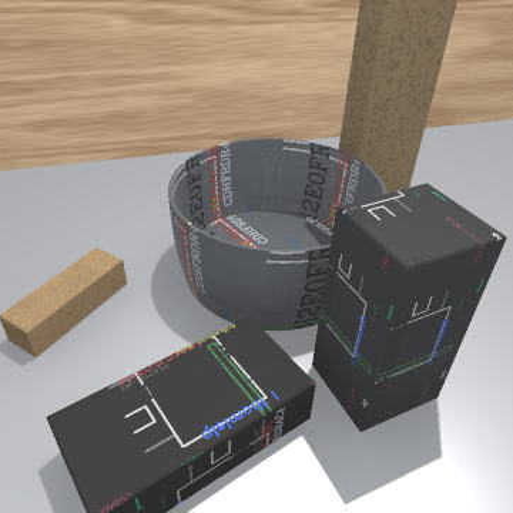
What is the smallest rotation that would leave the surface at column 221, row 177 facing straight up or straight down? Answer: 87 degrees.
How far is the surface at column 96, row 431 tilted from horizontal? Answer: 0 degrees.
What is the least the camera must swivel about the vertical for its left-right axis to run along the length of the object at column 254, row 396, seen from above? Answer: 36 degrees.
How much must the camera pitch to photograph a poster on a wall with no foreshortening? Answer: 39 degrees.
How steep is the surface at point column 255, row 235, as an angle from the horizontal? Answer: 0 degrees.
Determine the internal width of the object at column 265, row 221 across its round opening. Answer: 4.7 inches.
